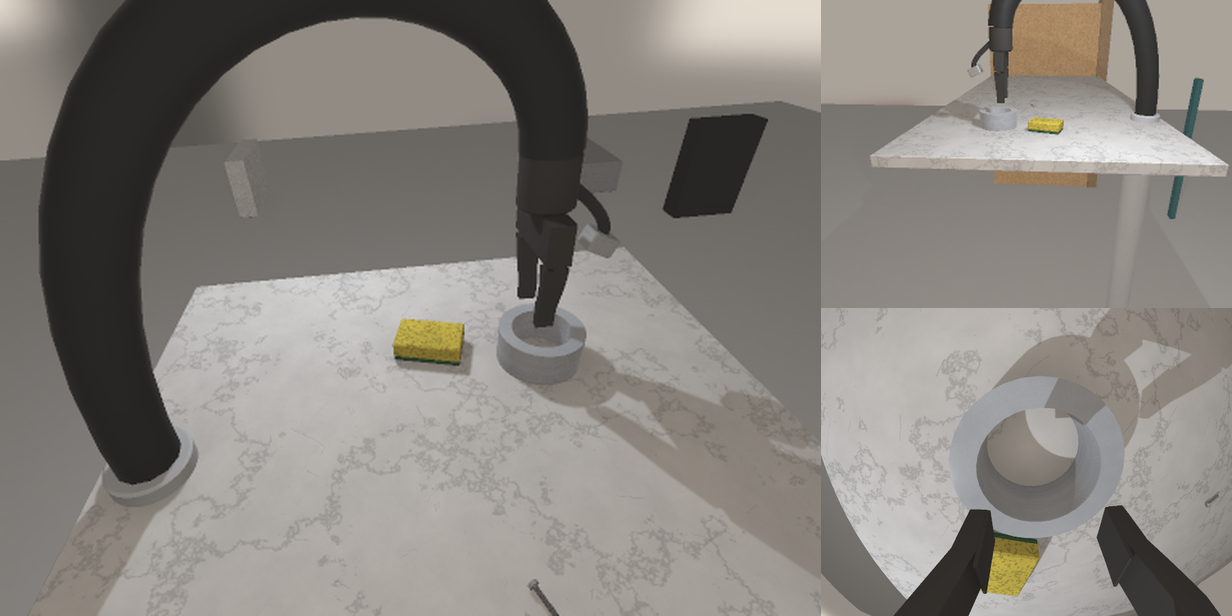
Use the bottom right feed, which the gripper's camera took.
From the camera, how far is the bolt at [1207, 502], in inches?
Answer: About 7.9 inches from the camera.
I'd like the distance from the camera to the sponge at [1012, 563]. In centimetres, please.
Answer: The depth is 17.6 centimetres.
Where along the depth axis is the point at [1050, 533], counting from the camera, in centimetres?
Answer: Somewhere near 13.4 centimetres.
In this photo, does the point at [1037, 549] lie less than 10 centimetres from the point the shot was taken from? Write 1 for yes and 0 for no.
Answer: 0
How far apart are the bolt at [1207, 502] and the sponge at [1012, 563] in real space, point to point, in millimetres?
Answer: Best guess: 300 millimetres.
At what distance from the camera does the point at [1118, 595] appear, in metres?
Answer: Estimated at 0.297 metres.
